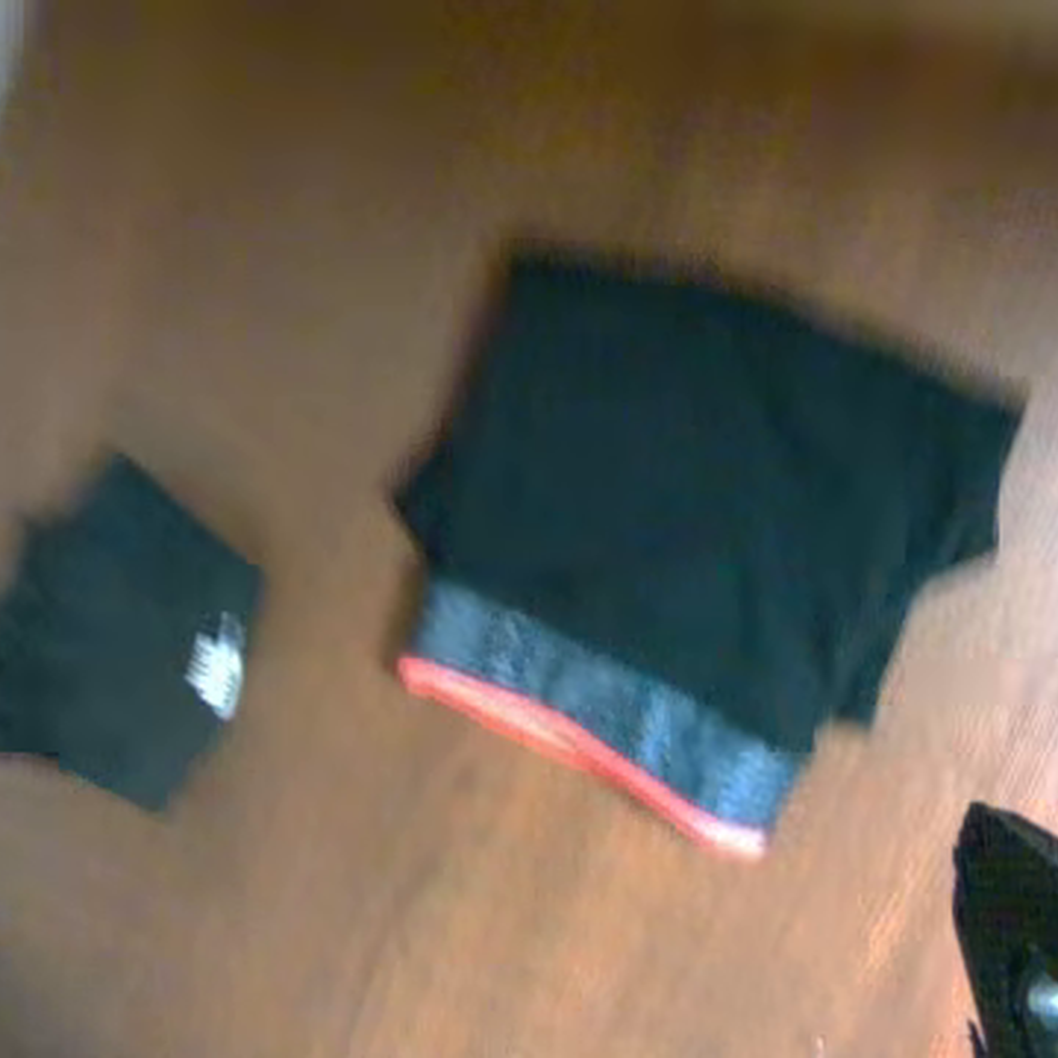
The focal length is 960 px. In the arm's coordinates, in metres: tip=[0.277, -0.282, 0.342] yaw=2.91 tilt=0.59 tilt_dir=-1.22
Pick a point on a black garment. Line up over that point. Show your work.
Black garment: pixel (715, 483)
Where the gripper would land: (695, 651)
Gap right in the picture: about 0.008 m
Gap up in the picture: about 0.069 m
Picture right, in the arm's axes = (cos(yaw), sin(yaw)) = (cos(2.91), sin(2.91)) = (-0.973, 0.230)
Picture up, in the arm's axes = (-sin(yaw), cos(yaw)) = (-0.230, -0.973)
Move = gap right * picture right + gap up * picture up = 0.008 * (-0.973, 0.230) + 0.069 * (-0.230, -0.973) = (-0.024, -0.065) m
Target = tip + move = (0.277, -0.282) + (-0.024, -0.065) = (0.253, -0.347) m
Length of the move = sqrt((-0.024)^2 + (-0.065)^2) = 0.069 m
Lined up to begin with (within 0.02 m)? 0.069 >= 0.02, so no
